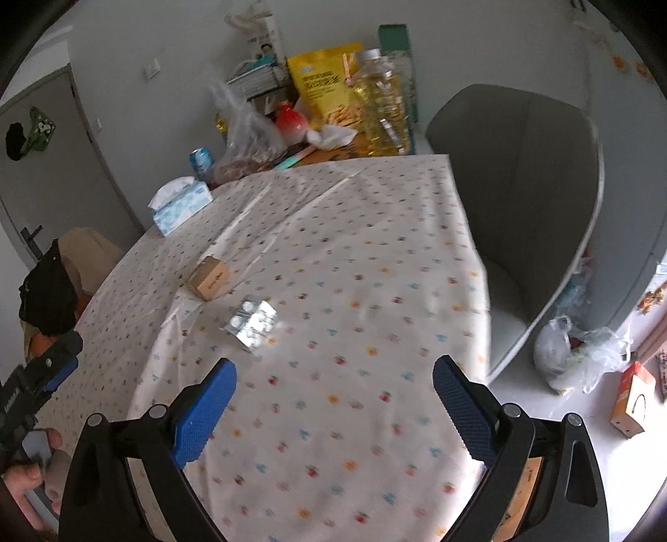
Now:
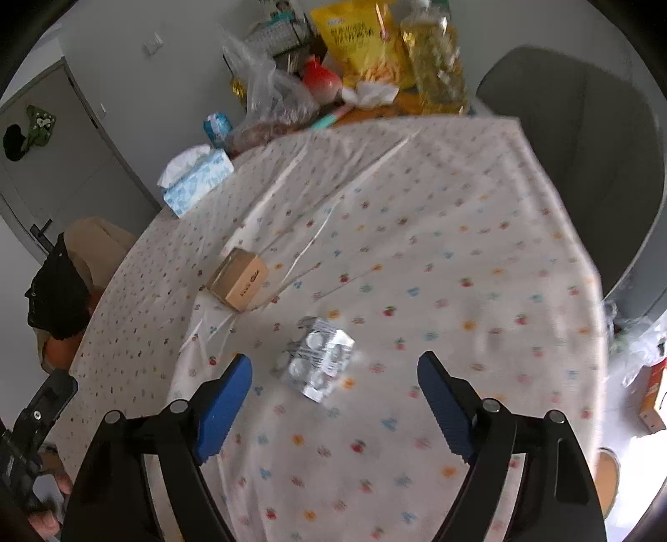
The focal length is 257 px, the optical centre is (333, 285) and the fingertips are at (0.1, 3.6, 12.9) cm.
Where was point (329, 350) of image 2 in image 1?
[257, 313]
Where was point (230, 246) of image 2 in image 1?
[204, 256]
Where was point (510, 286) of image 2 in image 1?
[393, 279]
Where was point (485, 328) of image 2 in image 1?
[367, 306]
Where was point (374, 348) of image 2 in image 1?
[289, 319]
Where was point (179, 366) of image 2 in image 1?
[159, 337]
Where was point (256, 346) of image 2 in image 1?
[216, 320]
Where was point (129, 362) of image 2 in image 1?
[118, 343]
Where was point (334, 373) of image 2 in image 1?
[260, 329]
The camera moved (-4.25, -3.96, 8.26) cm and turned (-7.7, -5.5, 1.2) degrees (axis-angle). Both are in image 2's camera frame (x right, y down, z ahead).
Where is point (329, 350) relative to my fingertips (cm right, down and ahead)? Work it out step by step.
Match in image 1: (257, 313)
Lens distortion: small
With the camera's turn undone = (257, 313) rotated by (7.7, 5.5, -1.2) degrees = (284, 279)
Shift in y = 279 − 350 = -71 px
Pixels from centre = 279 − 285 = -6 px
Depth = (focal length × move down − pixels from centre × move ahead) ÷ shift = (257 × (-3.96) − (-6) × 8.26) ÷ (-71) = (-1017.72 − (-49.56)) ÷ (-71) = -968.16 ÷ (-71) = 13.6 cm
Right of the camera = (x − centre x) × depth ÷ focal length = (329 − 333) × 13.6 ÷ 257 = -0.2 cm
Down from the camera = (y − centre y) × depth ÷ focal length = (350 − 285) × 13.6 ÷ 257 = 3.4 cm
From the fingertips = (right, down, depth) − fingertips = (-0.2, 3.4, 13.6) − (0.1, 3.6, 12.9) = (-0.3, -0.2, 0.7) cm
Would closing now pinch that exact spot? maybe
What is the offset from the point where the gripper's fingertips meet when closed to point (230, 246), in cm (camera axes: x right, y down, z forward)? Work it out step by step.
Match in image 1: (204, 256)
Lens distortion: small
With the camera's turn undone = (204, 256) rotated by (7.7, 5.5, -1.2) degrees = (230, 225)
Shift in y = 225 − 246 = -21 px
Pixels from centre = 225 − 285 = -60 px
Depth = (focal length × move down − pixels from centre × move ahead) ÷ shift = (257 × (-3.96) − (-60) × 8.26) ÷ (-21) = (-1017.72 − (-495.6)) ÷ (-21) = -522.12 ÷ (-21) = 24.9 cm
Right of the camera ≈ -10.8 cm
Down from the camera ≈ -4.1 cm
From the fingertips = (right, down, depth) − fingertips = (-10.8, -4.1, 24.9) − (0.1, 3.6, 12.9) = (-10.9, -7.7, 12.0) cm
Would closing now pinch that exact spot? no
